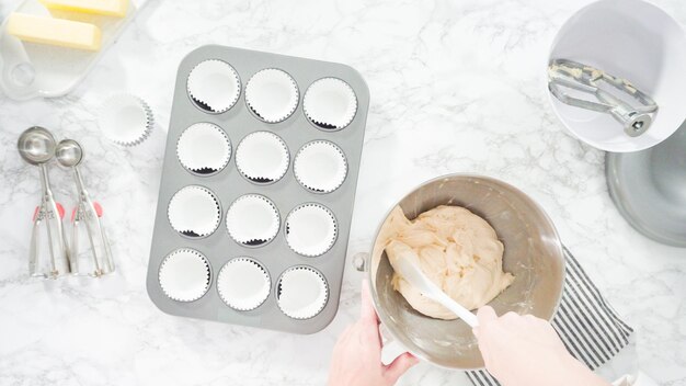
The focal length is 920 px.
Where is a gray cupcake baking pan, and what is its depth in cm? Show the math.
Pixel: (256, 190)
Edges: (237, 324), (278, 56)
Apparent size = √((278 − 237)² + (324 − 56)²) = 271 px
Actual size ≈ 36.2 cm
Distance from the camera = focal length × actual size / apparent size = 920 × 36.2 / 271 = 122.9 cm
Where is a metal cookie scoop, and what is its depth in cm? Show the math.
Pixel: (47, 208)
Edges: (35, 126), (53, 276)
Apparent size = √((53 − 35)² + (276 − 126)²) = 151 px
Actual size ≈ 20.8 cm
Distance from the camera = focal length × actual size / apparent size = 920 × 20.8 / 151 = 126.7 cm
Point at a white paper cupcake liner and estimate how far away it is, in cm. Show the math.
Pixel: (204, 148)
Edges: (176, 145), (230, 151)
Apparent size = √((230 − 176)² + (151 − 145)²) = 54 px
Actual size ≈ 7.3 cm
Distance from the camera = focal length × actual size / apparent size = 920 × 7.3 / 54 = 124.4 cm
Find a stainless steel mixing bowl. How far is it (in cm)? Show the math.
Pixel: (518, 260)
Edges: (400, 343), (536, 205)
Apparent size = √((536 − 400)² + (343 − 205)²) = 194 px
Actual size ≈ 23.7 cm
Distance from the camera = focal length × actual size / apparent size = 920 × 23.7 / 194 = 112.4 cm
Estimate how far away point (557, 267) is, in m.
1.073
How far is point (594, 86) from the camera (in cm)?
119.5
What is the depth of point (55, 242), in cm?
128.7
